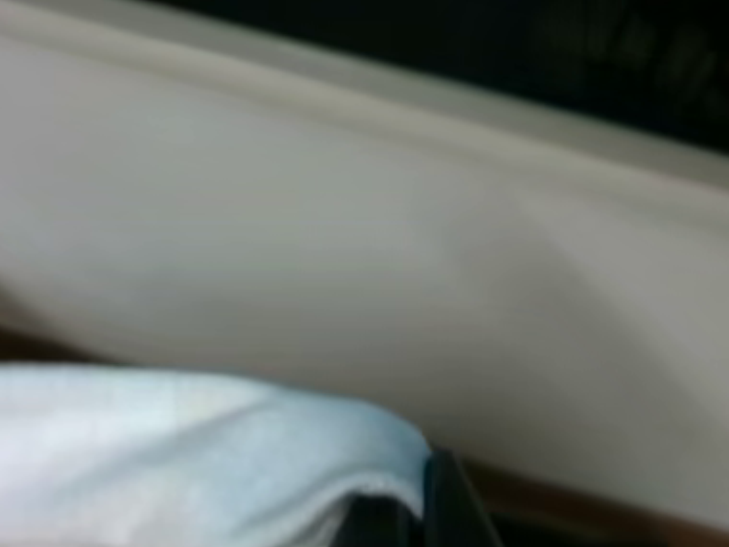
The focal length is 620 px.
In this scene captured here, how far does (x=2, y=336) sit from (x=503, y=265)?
546 mm

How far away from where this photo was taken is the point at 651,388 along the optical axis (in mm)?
503

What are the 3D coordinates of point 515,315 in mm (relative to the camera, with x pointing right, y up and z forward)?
(120, -33, 486)

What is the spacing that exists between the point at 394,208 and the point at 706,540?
0.490 m

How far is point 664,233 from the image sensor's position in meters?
0.400

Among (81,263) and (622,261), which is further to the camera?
(81,263)

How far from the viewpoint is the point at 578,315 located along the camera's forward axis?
1.537 feet

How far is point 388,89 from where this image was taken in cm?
40.7

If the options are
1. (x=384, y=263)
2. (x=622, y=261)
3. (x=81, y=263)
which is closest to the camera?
(x=622, y=261)

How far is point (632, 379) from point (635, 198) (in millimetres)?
182

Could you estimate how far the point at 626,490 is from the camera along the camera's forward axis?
0.611 metres

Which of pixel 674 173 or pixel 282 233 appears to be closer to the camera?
pixel 674 173

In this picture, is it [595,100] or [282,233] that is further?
[282,233]

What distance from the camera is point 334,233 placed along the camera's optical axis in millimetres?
475

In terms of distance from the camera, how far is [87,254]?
1.864 ft

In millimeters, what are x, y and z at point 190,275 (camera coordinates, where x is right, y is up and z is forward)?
(-148, -2, 552)

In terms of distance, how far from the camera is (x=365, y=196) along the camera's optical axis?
0.445 meters

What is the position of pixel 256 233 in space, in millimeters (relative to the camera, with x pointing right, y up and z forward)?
(-83, 32, 496)

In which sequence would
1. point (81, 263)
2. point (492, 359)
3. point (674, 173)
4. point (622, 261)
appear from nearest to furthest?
point (674, 173) → point (622, 261) → point (492, 359) → point (81, 263)

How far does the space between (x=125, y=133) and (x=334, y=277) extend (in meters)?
0.186

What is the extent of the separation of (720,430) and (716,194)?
9.71 inches

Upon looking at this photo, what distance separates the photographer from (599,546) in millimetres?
520

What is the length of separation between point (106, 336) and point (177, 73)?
0.331m
